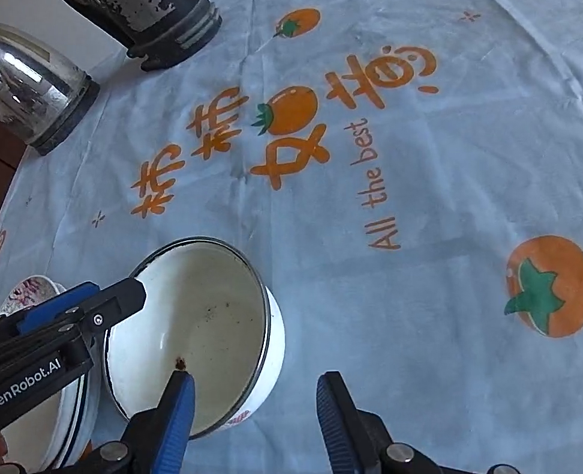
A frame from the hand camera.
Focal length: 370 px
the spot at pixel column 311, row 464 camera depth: 160 mm
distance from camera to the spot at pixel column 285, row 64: 321 mm
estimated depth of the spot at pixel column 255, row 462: 170 mm
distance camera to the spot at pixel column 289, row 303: 208 mm
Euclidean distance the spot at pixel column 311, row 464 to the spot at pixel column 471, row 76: 273 mm
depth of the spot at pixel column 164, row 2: 358 mm
